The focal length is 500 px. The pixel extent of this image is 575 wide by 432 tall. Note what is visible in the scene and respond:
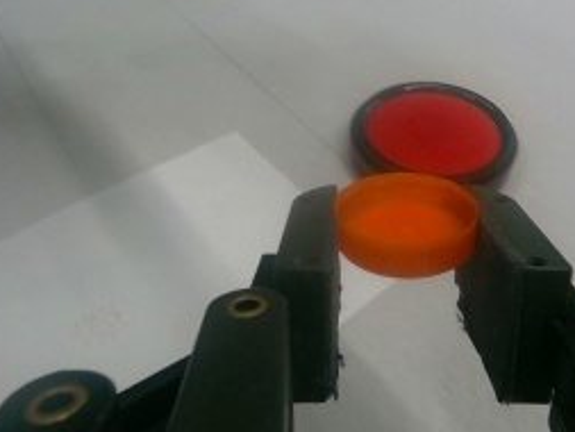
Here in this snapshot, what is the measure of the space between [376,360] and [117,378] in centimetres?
7.5

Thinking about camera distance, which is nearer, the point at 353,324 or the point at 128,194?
the point at 353,324

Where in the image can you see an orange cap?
(407,223)

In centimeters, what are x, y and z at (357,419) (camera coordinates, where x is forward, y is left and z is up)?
(13.7, -2.0, -5.6)

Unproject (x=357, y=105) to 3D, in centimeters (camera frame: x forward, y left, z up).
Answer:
(23.1, -3.4, 5.2)

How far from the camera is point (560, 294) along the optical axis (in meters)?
0.064

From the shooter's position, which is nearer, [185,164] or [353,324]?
[353,324]

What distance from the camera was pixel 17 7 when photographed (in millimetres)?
313

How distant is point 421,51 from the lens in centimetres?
26.0

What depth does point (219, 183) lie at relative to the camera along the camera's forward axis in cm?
20.3

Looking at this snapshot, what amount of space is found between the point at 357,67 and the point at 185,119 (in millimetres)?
91

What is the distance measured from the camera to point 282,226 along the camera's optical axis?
0.608ft

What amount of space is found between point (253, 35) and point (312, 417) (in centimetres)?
21.3

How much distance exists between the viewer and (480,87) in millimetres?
234

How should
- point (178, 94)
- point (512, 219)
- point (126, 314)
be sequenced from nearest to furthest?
point (512, 219) → point (126, 314) → point (178, 94)

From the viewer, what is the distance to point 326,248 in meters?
0.068

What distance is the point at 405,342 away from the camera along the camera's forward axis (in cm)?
15.0

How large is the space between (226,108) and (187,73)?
0.122ft
